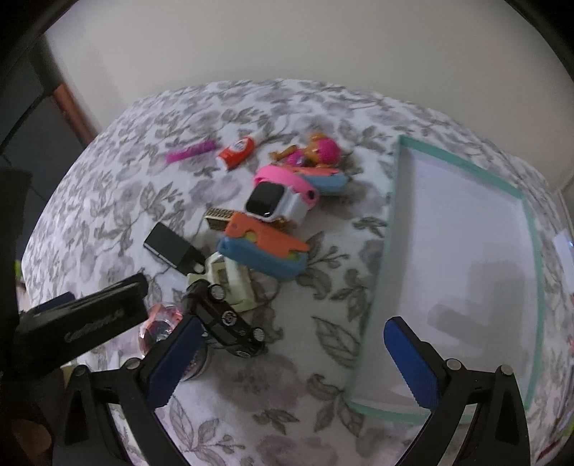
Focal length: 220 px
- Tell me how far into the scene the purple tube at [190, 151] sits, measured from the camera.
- Estimated at 278mm.
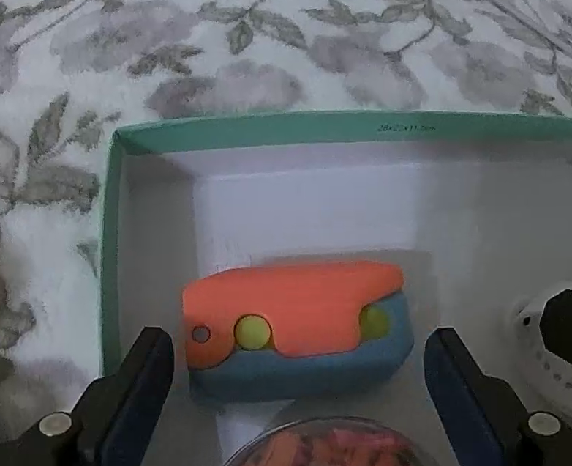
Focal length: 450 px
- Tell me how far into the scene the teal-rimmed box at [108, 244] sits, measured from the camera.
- Estimated at 131mm.
